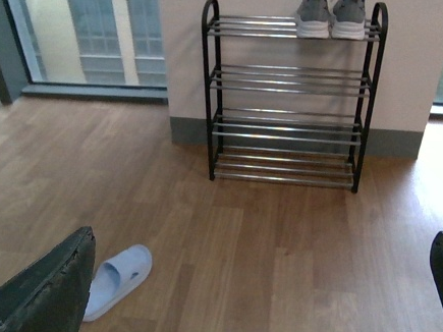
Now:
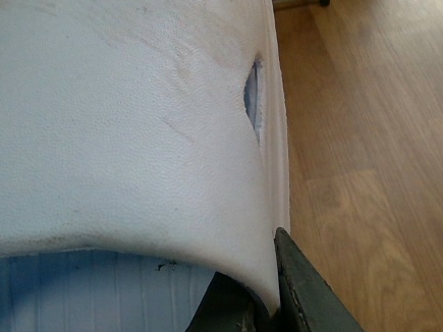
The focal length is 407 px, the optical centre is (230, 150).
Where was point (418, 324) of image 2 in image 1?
out of view
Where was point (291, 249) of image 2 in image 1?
on the gripper
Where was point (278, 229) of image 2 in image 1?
on the gripper
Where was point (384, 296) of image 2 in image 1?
out of view
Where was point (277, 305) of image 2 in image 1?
on the gripper
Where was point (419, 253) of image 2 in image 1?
out of view
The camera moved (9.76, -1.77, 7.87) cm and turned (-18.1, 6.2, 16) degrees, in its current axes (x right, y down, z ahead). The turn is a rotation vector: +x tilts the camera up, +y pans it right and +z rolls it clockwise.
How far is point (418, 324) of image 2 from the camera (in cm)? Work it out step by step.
In image 1: out of view, so can't triangulate
Depth ≈ 47.6 cm
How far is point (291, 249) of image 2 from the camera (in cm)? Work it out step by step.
In image 1: it moves with the camera, so can't triangulate
Depth ≈ 8.2 cm
